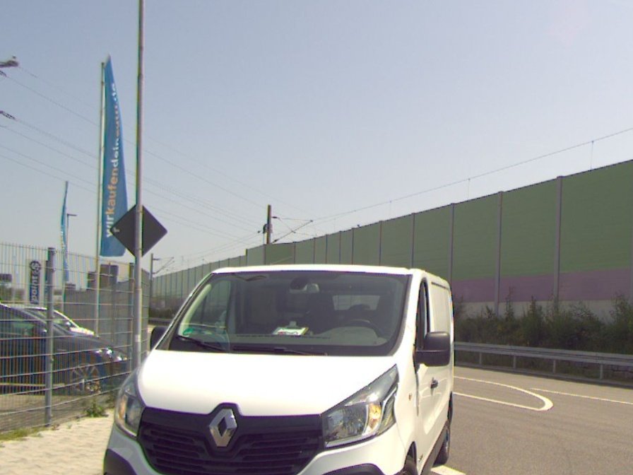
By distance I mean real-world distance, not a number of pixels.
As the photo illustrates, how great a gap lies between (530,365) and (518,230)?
7.85m

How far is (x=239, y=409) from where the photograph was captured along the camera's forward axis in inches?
161

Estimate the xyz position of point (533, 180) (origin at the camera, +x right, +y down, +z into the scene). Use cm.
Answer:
(868, -217, 2747)

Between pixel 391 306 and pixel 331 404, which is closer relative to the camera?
pixel 331 404

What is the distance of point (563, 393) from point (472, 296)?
1800 cm

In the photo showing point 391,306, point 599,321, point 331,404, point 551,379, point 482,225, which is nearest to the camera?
point 331,404

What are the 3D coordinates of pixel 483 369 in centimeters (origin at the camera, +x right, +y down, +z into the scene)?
(479, 360, 1931)

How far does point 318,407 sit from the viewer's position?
4.11 m

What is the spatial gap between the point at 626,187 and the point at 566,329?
16.4 feet

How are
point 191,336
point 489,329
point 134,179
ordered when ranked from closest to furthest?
point 191,336 → point 134,179 → point 489,329

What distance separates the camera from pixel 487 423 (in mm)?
9427

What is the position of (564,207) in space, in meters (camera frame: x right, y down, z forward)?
(9.32, -1.10, 25.62)

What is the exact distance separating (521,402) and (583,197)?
592 inches

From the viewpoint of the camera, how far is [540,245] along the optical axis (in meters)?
26.7

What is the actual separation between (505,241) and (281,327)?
2412 centimetres

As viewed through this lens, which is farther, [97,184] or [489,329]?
[489,329]

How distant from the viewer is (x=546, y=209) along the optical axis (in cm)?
2656

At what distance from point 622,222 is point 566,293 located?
11.2 feet

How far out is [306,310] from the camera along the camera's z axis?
664cm

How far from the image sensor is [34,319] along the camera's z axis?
8.42m

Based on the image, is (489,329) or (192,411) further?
(489,329)

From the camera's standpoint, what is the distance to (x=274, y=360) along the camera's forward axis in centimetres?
456

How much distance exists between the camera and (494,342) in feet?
78.3
